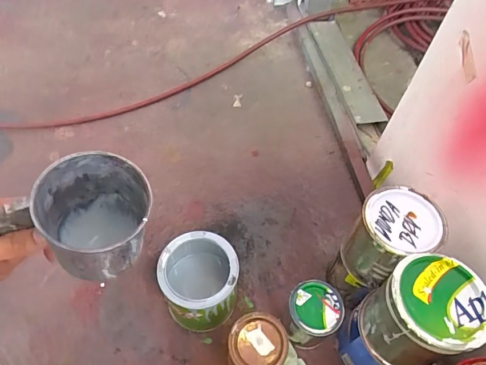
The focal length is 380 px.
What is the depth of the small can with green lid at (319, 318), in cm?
55.7
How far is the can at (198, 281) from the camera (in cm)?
56.2
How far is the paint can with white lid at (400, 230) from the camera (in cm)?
50.4
